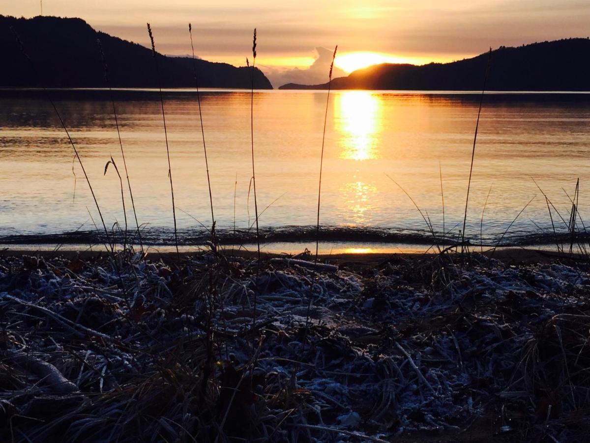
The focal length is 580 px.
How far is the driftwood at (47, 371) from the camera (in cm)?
315.8
